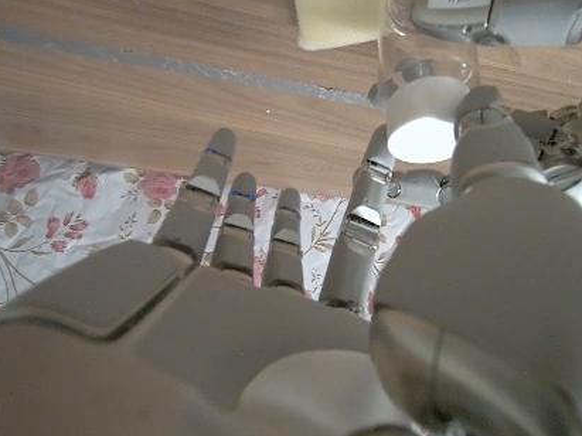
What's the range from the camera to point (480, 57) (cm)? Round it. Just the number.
27
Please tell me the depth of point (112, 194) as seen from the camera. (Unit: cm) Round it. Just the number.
55
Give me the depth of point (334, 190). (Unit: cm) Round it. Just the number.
56
